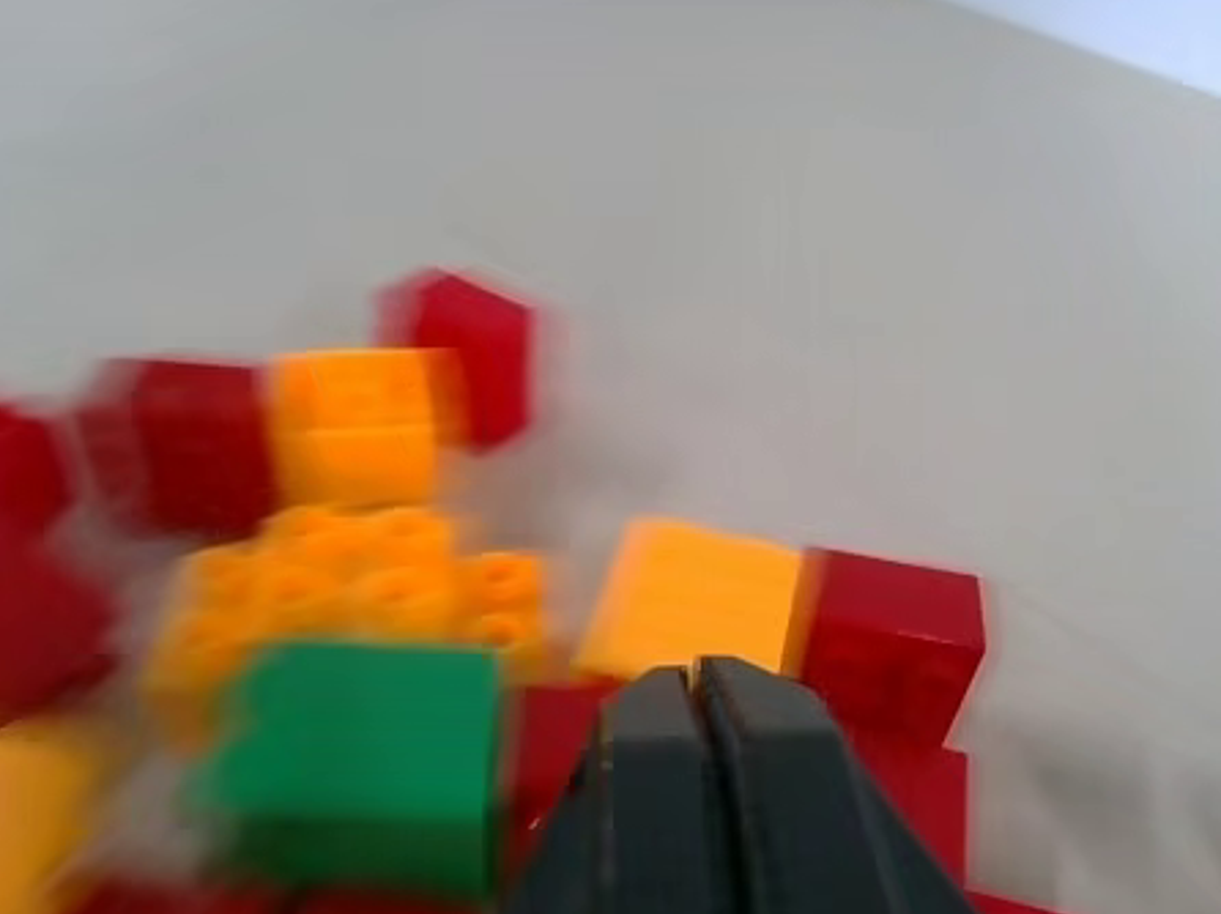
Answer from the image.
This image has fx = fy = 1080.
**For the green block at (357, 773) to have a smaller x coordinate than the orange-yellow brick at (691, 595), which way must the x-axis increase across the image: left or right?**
Right.

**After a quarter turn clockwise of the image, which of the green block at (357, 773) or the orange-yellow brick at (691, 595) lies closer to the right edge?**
The orange-yellow brick.

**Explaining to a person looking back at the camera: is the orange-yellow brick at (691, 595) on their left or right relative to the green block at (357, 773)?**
Left.

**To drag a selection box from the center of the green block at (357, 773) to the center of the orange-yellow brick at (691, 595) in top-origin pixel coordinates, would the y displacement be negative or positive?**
Negative.

